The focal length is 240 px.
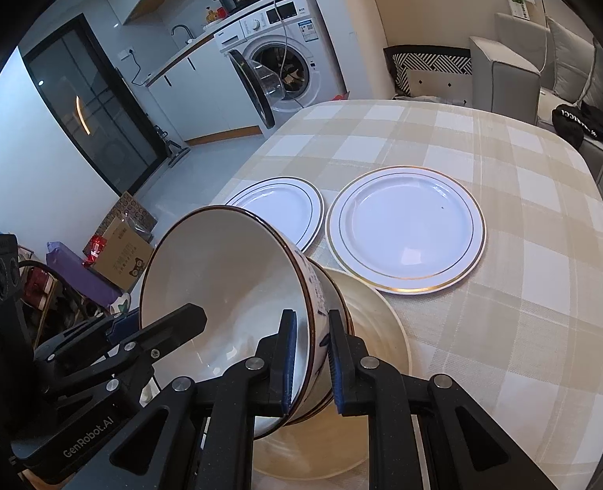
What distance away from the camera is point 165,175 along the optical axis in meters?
1.987

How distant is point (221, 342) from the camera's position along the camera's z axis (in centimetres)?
14.5

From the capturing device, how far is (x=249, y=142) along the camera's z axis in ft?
5.381

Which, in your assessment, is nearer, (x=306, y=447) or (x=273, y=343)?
(x=273, y=343)

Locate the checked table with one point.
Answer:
(513, 340)

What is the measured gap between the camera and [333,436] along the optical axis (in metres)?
0.145

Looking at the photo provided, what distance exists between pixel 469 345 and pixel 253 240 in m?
0.191

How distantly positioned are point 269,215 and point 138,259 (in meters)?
1.210

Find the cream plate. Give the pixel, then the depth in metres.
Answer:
(380,328), 0.182 metres

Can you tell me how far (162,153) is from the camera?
78.12 inches

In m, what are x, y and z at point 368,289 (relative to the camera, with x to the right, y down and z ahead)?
(0.056, 0.037, 0.194)

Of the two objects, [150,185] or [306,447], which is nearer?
[306,447]

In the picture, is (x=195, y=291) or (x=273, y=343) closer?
(x=273, y=343)

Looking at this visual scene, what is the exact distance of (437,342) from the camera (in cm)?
16.8

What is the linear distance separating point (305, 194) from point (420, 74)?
144.5 centimetres

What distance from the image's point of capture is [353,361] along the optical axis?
76mm

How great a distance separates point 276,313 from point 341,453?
127mm

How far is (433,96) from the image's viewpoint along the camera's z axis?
3.782 feet

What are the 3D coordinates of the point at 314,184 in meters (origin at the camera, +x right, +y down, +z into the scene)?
(0.018, -0.088, 0.341)
